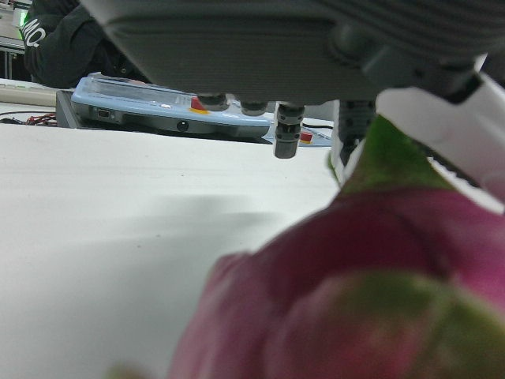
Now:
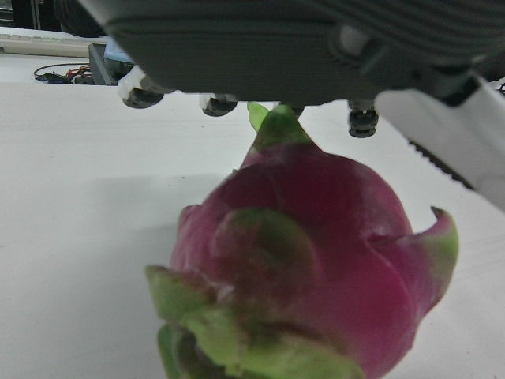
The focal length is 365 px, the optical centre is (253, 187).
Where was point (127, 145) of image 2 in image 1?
[85, 196]
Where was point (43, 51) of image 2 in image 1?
[5, 98]
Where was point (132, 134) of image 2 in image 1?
[93, 183]
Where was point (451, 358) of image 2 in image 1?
out of view
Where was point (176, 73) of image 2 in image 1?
on the gripper
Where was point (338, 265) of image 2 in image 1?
out of view
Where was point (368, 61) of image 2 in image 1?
on the gripper
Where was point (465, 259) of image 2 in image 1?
out of view
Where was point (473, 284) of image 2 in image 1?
out of view
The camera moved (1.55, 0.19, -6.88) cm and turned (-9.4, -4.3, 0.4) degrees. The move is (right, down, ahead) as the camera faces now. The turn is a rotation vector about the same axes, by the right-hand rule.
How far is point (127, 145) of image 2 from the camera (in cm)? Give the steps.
Same point in image 1: (85, 196)
Lens distortion: small
Corrected for the turn = (85, 196) rotated by (9.4, 4.3, -0.4) degrees = (116, 137)
Parallax in x = 116 − 127 = -11 px
Pixels from centre = 116 − 253 = -137 px
Depth = (focal length × move right − pixels from centre × move ahead) / parallax = (365 × 1.55 − (-137) × (-6.88)) / (-11) = (565.75 − 942.56) / (-11) = -376.81 / (-11) = 34.3 cm
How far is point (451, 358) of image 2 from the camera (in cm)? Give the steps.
Same point in image 1: out of view, so can't triangulate
Depth by eye ≈ 20.0 cm
